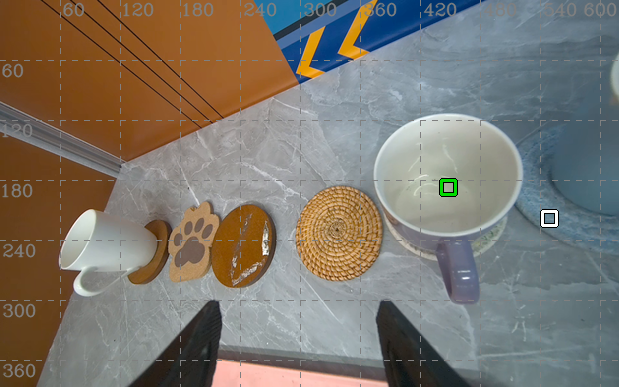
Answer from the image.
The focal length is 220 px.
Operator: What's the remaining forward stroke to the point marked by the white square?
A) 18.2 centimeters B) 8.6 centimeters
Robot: B
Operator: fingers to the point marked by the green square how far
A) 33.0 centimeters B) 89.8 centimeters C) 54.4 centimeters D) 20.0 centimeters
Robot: D
